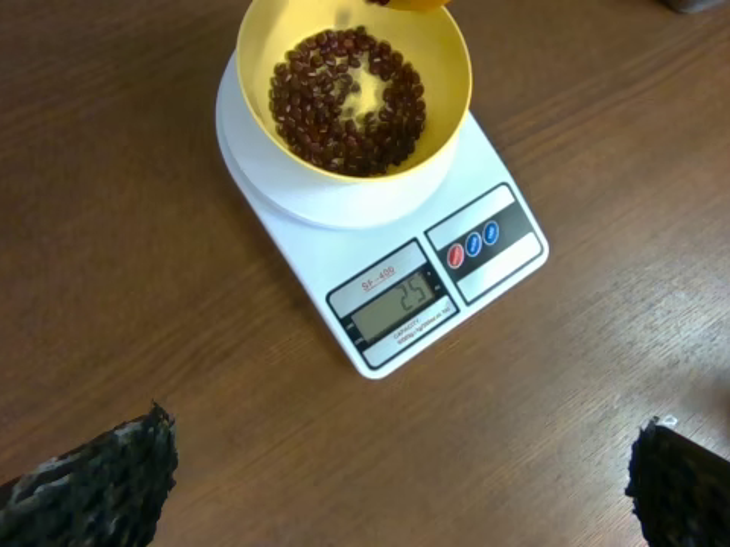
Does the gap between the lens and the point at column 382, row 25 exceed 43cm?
no
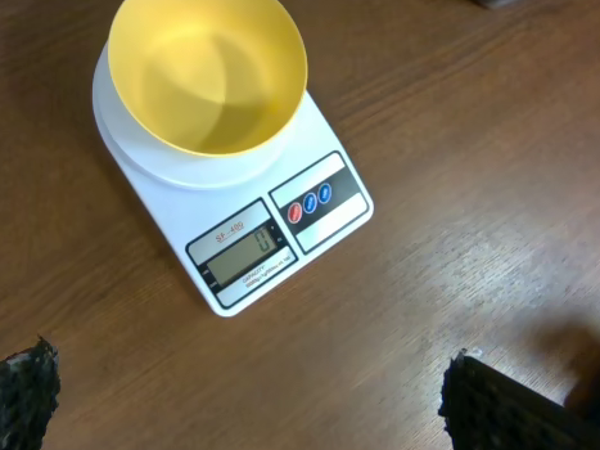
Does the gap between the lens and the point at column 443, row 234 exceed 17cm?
yes
